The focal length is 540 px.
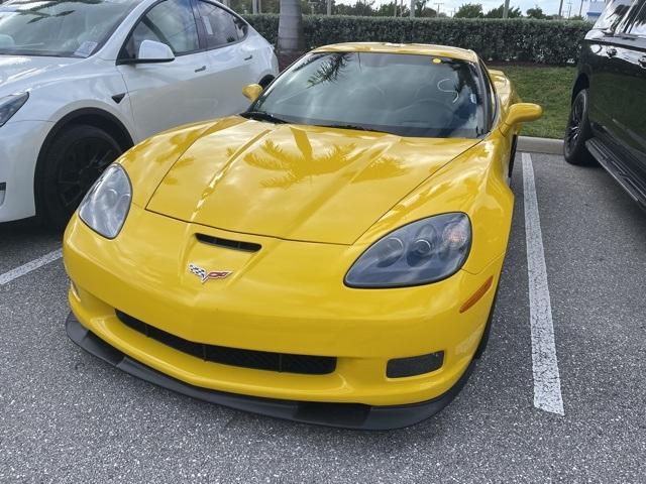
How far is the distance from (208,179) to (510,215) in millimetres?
1300

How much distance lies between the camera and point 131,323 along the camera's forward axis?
6.89 feet

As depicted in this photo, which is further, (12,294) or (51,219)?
(51,219)

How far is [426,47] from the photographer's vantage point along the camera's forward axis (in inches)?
145

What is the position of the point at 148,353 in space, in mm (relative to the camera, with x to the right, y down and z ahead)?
(-641, 411, 1999)

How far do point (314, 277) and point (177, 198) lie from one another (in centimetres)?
77

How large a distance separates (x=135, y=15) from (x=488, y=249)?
3.43 m

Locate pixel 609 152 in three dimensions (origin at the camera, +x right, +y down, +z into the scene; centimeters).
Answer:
(246, -77, 466)

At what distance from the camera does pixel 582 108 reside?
560 cm

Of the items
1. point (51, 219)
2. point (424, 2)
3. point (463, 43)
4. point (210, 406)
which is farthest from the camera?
point (424, 2)

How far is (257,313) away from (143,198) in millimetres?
864

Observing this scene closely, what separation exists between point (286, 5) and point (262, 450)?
943cm

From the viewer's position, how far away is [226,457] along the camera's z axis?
188 cm

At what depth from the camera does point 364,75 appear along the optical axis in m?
3.30

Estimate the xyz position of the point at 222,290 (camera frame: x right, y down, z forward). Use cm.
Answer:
(-34, 17, 184)

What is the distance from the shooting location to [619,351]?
259cm

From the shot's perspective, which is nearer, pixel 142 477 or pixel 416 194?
pixel 142 477

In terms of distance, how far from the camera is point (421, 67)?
10.9 feet

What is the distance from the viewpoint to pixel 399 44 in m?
3.82

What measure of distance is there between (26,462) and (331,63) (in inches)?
109

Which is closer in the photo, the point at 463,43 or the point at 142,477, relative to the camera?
the point at 142,477

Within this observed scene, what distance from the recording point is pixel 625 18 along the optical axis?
4844mm

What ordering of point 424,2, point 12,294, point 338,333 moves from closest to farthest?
point 338,333 < point 12,294 < point 424,2
